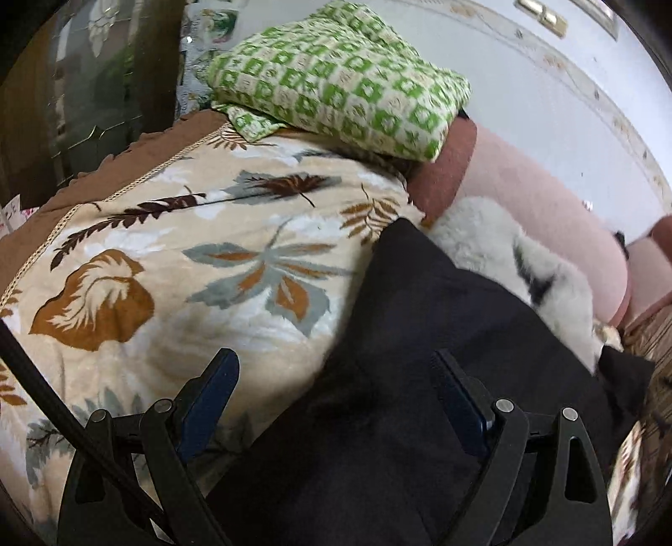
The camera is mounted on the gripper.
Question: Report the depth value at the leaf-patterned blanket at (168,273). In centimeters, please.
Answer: 20.3 cm

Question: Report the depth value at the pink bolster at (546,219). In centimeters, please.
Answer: 39.6 cm

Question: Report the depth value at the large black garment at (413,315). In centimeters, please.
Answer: 19.4 cm

